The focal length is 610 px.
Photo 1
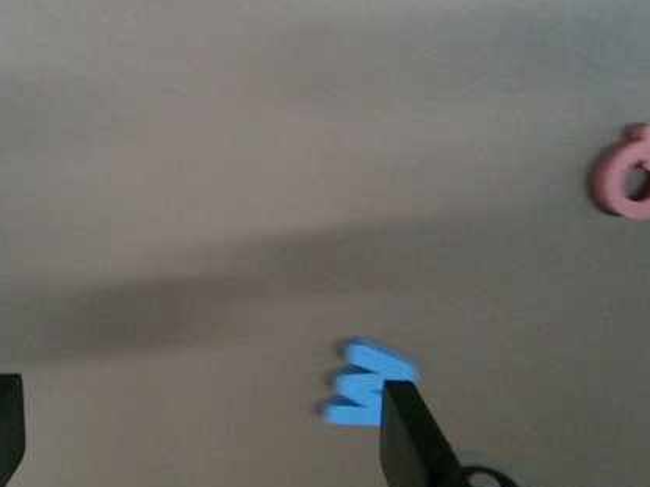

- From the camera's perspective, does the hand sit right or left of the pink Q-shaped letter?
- Left.
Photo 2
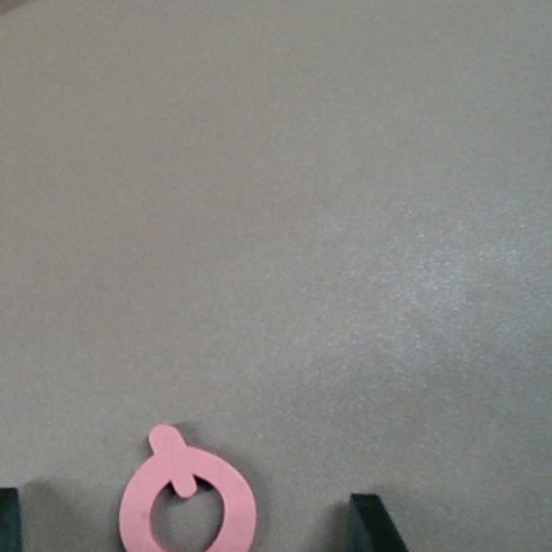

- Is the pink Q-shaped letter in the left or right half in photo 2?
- Left.
